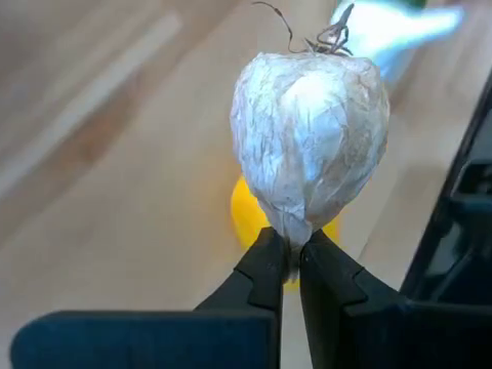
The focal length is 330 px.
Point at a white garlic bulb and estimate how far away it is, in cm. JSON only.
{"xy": [311, 104], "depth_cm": 8.0}
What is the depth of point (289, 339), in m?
0.201
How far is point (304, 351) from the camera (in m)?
0.207
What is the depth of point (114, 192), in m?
0.152
